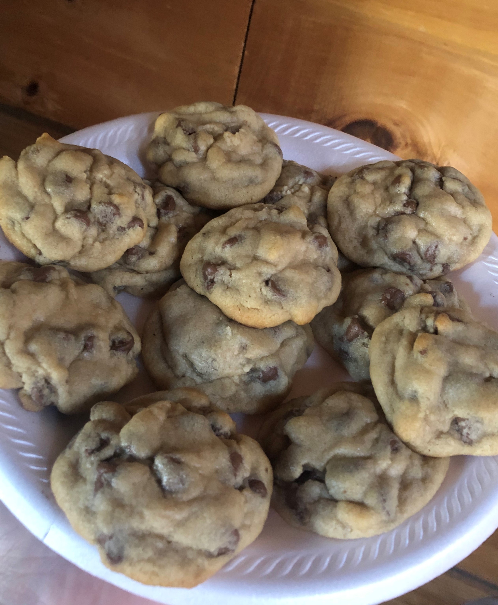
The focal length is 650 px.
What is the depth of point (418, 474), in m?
0.243
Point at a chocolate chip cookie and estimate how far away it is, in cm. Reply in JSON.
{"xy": [163, 487], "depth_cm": 20.9}
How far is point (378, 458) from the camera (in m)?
0.239
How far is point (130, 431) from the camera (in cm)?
21.6
